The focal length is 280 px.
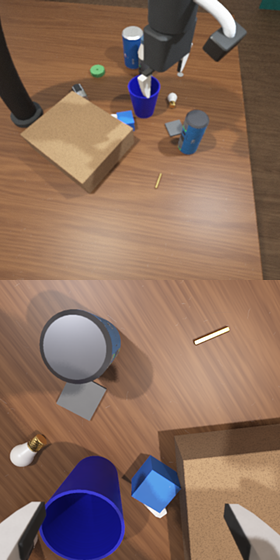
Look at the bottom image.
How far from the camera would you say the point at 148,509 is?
38.7 cm

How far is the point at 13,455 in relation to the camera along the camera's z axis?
342 millimetres

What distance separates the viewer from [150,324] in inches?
12.76

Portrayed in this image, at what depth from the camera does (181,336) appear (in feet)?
1.078

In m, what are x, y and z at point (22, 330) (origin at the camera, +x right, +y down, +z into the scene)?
(-0.136, -0.103, 0.323)

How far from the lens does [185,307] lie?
319 millimetres

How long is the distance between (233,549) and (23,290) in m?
0.378

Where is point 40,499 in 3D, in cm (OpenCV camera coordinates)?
(-13.8, 11.0, 39.0)

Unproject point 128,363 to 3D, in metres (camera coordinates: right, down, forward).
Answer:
(-0.014, -0.067, 0.337)

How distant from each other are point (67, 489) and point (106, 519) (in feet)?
0.289

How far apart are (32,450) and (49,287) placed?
190mm

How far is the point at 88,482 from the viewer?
0.938ft

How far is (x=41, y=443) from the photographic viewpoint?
1.123 ft

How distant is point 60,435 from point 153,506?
0.148m

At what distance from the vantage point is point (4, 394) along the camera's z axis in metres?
0.345

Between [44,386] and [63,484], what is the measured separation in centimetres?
12.6

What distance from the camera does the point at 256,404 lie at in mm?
354
